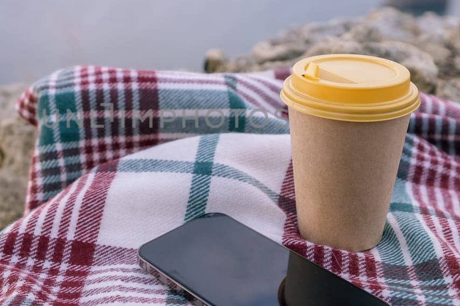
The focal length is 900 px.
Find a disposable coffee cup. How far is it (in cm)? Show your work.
Position in the image: (347, 144)
Opposite edges: (340, 248), (352, 54)
Size in pixels = √((352 − 340)² + (248 − 54)²) = 194 px
True size ≈ 11.4 cm
Depth = focal length × true size / size in pixels = 900 × 11.4 / 194 = 52.9 cm
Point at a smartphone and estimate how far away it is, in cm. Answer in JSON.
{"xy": [266, 292], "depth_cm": 49.6}
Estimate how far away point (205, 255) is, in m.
0.53
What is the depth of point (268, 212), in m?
0.59
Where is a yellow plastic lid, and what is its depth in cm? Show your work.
Position in the image: (350, 87)
Opposite edges: (283, 84), (417, 92)
Size in pixels = √((417 − 283)² + (92 − 84)²) = 134 px
True size ≈ 7.6 cm
Depth = focal length × true size / size in pixels = 900 × 7.6 / 134 = 51.0 cm
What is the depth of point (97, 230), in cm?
57.7
